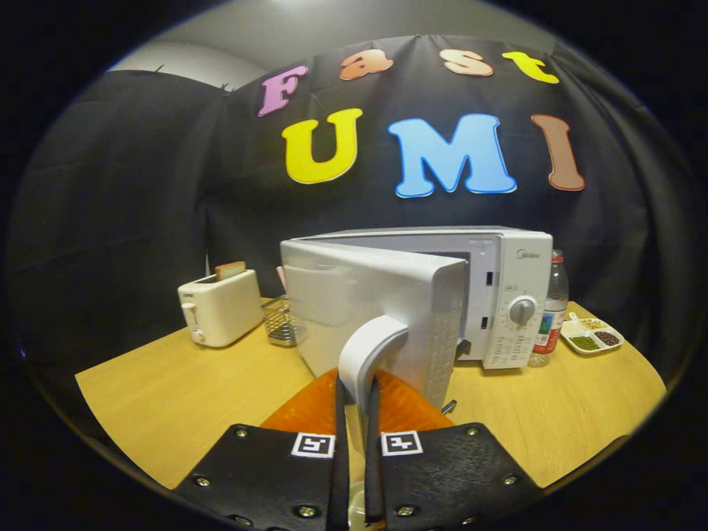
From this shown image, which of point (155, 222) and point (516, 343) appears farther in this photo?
point (155, 222)

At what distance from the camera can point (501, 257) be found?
0.875ft

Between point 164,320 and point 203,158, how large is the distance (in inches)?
33.57

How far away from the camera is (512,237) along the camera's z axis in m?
0.254

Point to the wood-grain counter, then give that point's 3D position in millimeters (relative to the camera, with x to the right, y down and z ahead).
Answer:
(174, 399), at (-315, 261, 264)

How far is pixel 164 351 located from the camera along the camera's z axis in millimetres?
443

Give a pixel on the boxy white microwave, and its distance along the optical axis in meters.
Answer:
(474, 290), 0.308 meters

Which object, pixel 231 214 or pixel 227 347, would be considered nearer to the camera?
pixel 227 347

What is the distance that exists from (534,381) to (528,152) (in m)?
0.670

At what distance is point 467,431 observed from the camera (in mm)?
58

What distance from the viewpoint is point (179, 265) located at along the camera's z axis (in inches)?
32.96

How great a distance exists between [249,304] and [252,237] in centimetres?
41.0

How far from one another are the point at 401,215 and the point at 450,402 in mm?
565

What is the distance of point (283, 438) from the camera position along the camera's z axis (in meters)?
0.060

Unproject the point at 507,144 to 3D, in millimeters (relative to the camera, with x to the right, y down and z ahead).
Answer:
(437, -406, 508)

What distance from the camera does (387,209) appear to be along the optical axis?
690 millimetres

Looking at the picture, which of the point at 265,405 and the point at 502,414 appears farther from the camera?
the point at 265,405

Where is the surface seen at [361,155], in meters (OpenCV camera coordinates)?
(0.021, -0.396, 0.689)

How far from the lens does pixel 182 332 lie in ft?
1.864

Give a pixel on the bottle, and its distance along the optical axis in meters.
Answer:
[552,309], 0.268 meters
